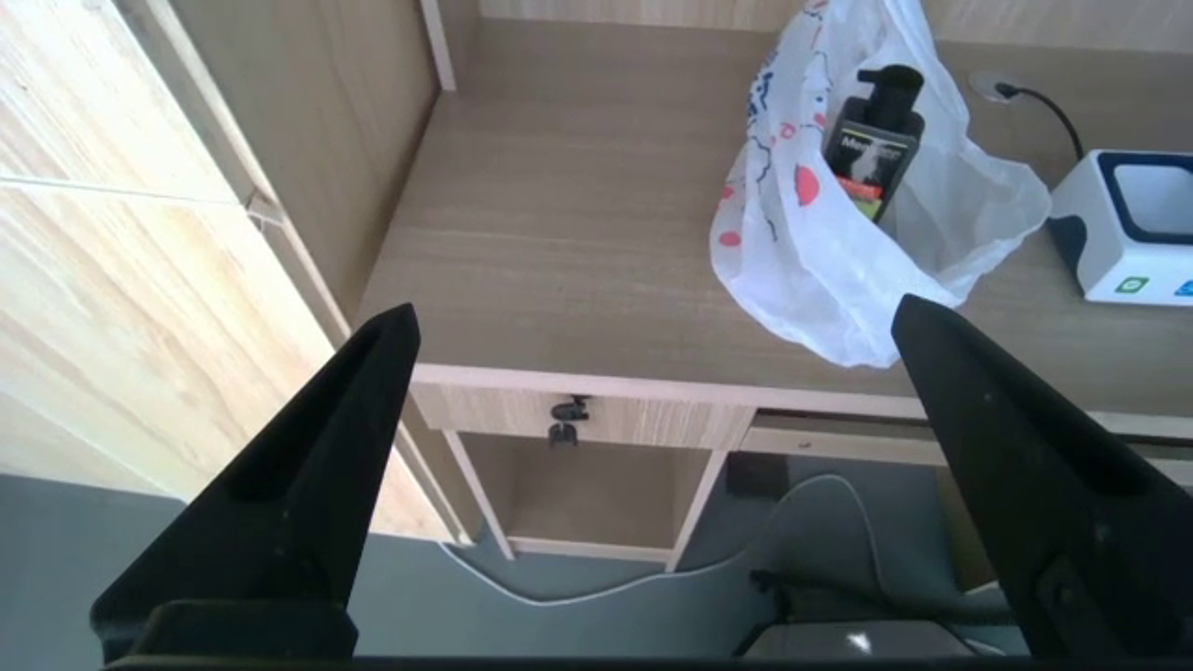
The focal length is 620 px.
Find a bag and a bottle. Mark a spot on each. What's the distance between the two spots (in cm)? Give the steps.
Bag: pixel (817, 273), depth: about 42.3 cm
Bottle: pixel (880, 127), depth: about 45.1 cm
Gap in the image plane: about 12.5 cm
Depth gap = 45.1 - 42.3 = 2.8 cm
Total distance = sqrt(gap in the image plane^2 + depth gap^2) = sqrt(12.5^2 + 2.8^2) = 12.8 cm
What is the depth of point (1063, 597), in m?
0.082
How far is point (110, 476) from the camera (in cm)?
96.6
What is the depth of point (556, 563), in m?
1.056
